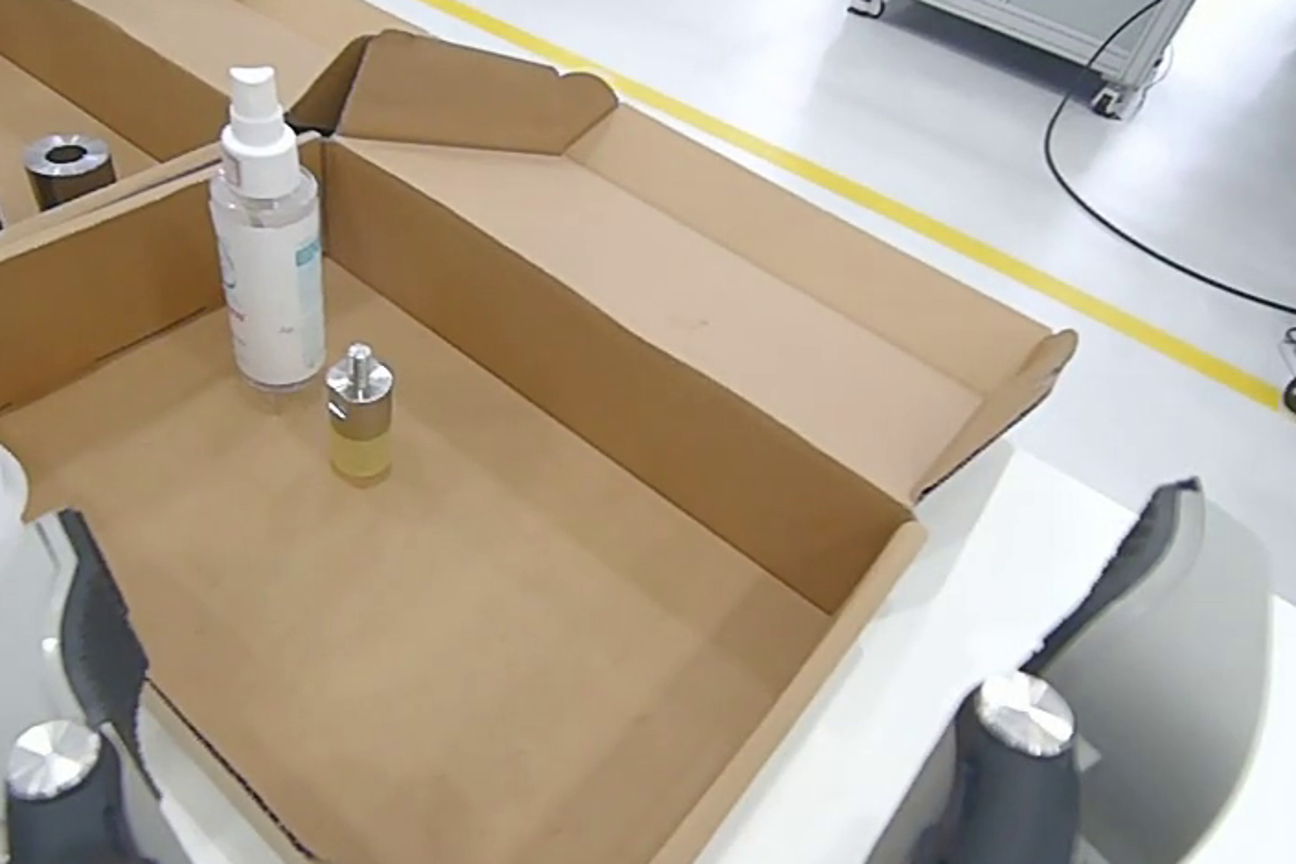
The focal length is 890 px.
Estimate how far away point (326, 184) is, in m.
0.437
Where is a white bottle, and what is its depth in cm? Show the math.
Pixel: (261, 197)
Opposite edges: (215, 232), (318, 227)
Apparent size = √((318 - 215)² + (232 - 227)²) = 103 px
Real size ≈ 3.9 cm
Depth = focal length × real size / apparent size = 890 × 3.9 / 103 = 33.7 cm
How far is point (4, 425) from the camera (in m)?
0.362
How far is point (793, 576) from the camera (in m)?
0.363
